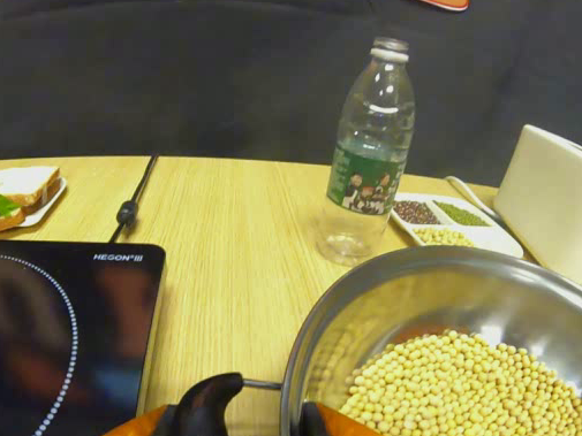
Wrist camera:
For pixel (373, 346) versus pixel (445, 226), the deeper object is pixel (445, 226).
Weighing pixel (522, 273) against pixel (425, 434) for camera distance, the nearer is pixel (425, 434).
Going straight from pixel (2, 153) to pixel (522, 273) covers 790 millimeters.
Of pixel (371, 276) and pixel (2, 153), the shallower in depth is pixel (371, 276).
The scene depth at pixel (127, 157) is 529 millimeters.
The segment joining pixel (371, 276) and pixel (127, 157) has a length of 464 millimeters.
